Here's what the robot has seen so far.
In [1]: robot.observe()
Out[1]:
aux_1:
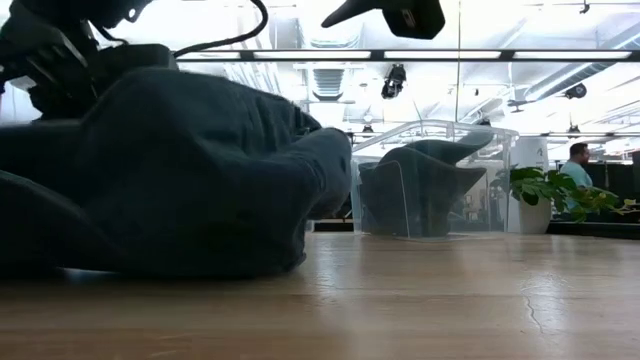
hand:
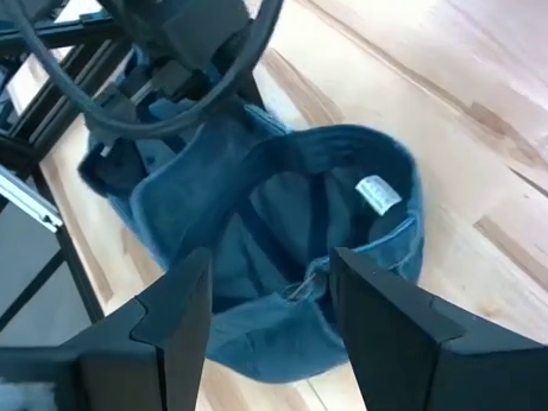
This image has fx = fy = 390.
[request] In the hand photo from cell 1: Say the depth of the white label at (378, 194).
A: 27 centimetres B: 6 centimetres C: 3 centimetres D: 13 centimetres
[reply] A
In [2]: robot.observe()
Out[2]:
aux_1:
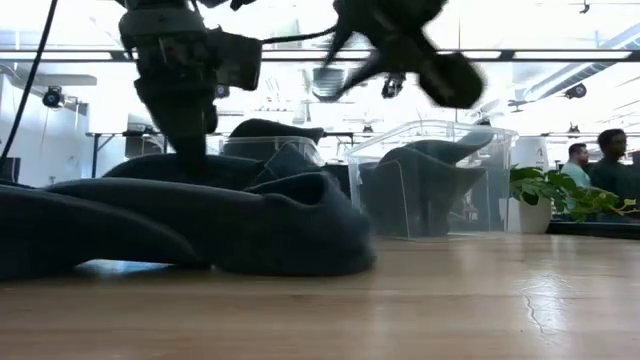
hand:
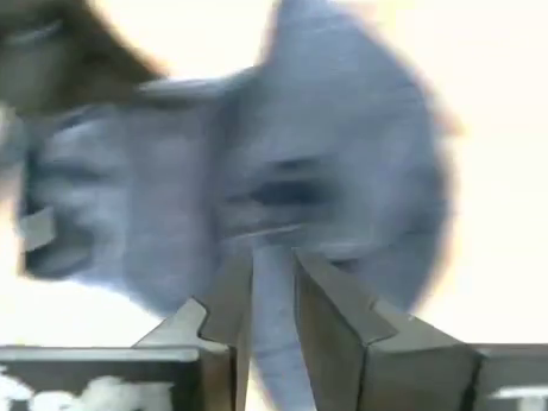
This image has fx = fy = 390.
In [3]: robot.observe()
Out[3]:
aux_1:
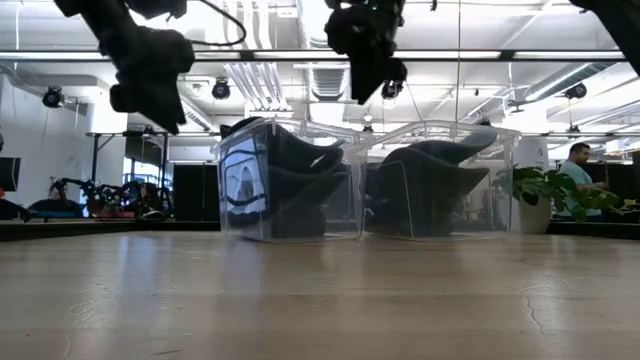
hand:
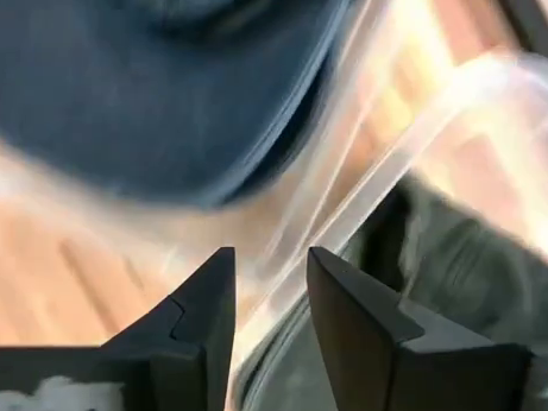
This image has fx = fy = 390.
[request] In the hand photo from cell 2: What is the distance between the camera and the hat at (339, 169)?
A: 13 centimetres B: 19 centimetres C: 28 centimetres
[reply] B
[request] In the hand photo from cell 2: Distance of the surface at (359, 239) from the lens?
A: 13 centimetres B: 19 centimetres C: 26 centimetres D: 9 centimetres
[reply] B
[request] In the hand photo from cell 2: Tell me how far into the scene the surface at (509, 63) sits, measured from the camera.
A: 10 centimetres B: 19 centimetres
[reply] B
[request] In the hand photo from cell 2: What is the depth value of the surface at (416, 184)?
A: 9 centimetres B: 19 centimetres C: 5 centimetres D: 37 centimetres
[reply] B
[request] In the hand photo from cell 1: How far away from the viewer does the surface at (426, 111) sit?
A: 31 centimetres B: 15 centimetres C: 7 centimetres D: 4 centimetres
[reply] A
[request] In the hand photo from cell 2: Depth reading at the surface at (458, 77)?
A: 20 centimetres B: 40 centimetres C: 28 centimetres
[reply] A
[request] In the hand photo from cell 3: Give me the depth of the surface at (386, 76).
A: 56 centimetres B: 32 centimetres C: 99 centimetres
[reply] B
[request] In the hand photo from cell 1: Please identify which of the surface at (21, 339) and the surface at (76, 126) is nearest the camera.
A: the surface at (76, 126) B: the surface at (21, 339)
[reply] A
